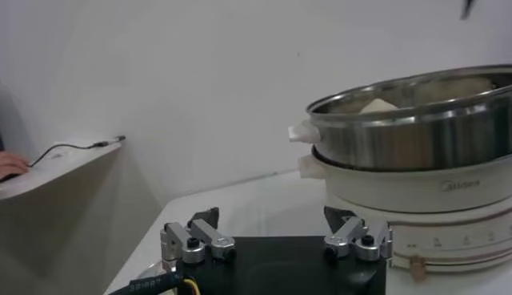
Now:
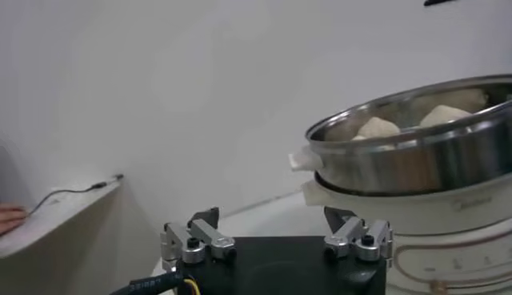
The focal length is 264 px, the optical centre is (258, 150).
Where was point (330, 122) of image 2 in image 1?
[333, 100]
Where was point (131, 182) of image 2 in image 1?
[132, 144]
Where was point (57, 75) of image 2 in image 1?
[64, 29]
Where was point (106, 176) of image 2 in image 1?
[107, 136]
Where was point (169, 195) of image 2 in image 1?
[168, 161]
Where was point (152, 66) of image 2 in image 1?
[161, 28]
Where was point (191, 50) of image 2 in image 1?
[201, 15]
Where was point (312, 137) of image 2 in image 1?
[314, 111]
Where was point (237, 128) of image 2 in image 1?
[241, 101]
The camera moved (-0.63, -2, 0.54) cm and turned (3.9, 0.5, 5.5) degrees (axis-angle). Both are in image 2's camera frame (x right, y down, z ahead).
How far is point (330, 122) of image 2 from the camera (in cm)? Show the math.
Same point in image 1: (333, 100)
Lens distortion: small
Without the rotation = (333, 100) rotated by (-3.9, -0.5, -5.5) degrees = (325, 112)
Parallax in y = 112 - 122 = -10 px
Pixels from centre = 112 - 150 = -38 px
Depth = (focal length · move down - pixels from centre · move ahead) / parallax = (264 · (-2) - (-38) · 0.54) / (-10) = (-528 - (-20.52)) / (-10) = -507.48 / (-10) = 50.7 cm
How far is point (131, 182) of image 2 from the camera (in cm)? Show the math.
Same point in image 1: (132, 144)
Lens distortion: small
Without the rotation = (132, 144) rotated by (-3.9, -0.5, -5.5) degrees = (130, 174)
Parallax in y = 174 - 182 = -8 px, too small to triangulate
Depth by eye ≈ 75.7 cm
